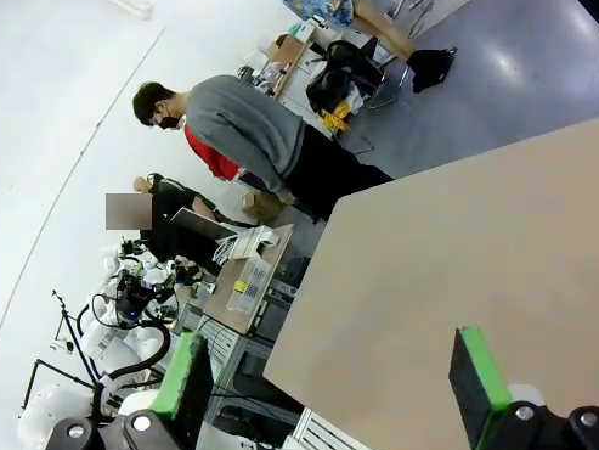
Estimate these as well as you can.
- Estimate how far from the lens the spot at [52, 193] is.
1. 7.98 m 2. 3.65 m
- 2
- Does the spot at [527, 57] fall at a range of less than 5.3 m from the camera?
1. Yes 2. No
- 1
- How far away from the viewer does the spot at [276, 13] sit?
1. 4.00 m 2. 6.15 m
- 1
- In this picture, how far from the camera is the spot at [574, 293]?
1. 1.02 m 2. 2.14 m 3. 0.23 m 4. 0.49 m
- 4
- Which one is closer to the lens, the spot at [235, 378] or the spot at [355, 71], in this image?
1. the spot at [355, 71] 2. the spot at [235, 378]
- 2
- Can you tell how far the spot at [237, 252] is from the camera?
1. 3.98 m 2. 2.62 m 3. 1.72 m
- 2
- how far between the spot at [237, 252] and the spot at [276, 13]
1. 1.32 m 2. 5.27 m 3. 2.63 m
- 3
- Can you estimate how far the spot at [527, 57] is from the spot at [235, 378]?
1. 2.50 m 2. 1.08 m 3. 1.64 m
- 1
